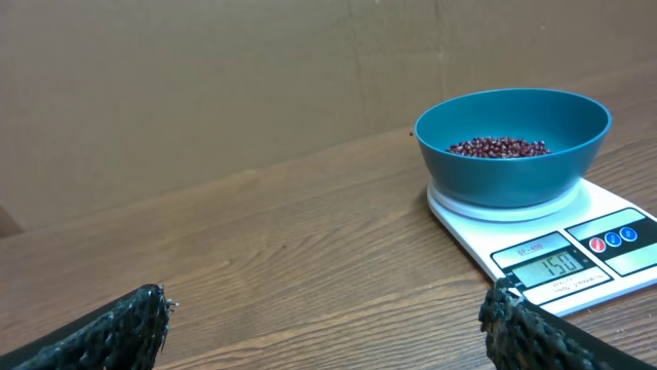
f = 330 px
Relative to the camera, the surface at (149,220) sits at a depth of 53 cm.
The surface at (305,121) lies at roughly 59 cm from the camera.
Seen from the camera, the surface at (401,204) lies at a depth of 41 cm.
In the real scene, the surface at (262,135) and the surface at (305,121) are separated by 8 cm, point to point.
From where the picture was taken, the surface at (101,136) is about 54 cm away.
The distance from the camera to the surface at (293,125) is 59 cm.
